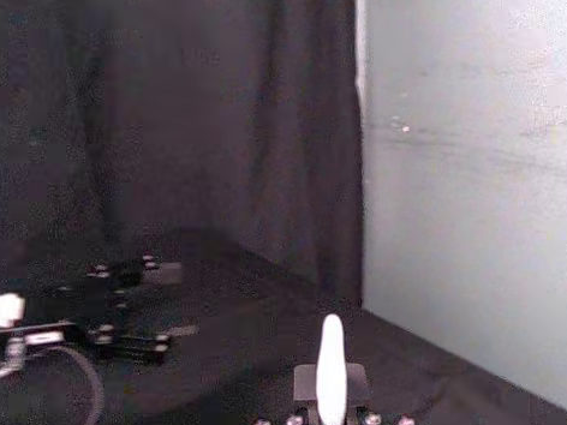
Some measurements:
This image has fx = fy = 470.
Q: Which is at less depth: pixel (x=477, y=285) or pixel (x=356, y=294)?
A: pixel (x=477, y=285)
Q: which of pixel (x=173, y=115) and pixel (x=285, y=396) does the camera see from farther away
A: pixel (x=173, y=115)
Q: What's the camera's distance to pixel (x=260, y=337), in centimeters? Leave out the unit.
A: 55.0
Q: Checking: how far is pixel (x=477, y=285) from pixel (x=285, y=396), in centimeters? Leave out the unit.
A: 48.7
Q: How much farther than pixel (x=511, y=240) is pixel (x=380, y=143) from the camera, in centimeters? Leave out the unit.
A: 16.7
